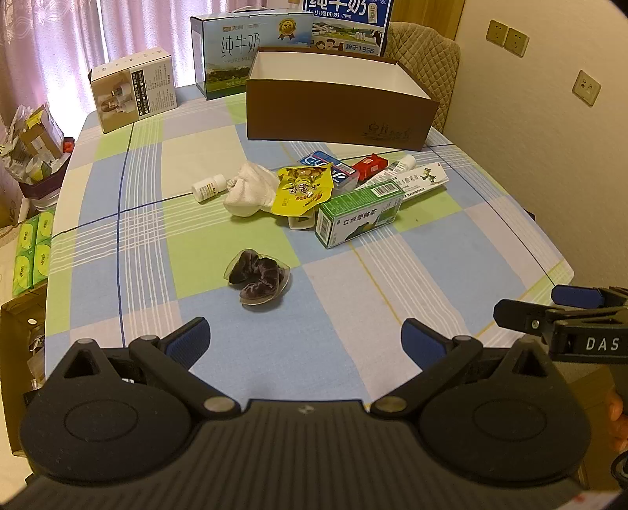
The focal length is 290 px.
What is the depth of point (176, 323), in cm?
28.6
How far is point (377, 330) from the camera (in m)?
0.302
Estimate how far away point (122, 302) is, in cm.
29.2
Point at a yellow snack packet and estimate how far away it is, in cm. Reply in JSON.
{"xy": [304, 188], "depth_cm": 35.9}
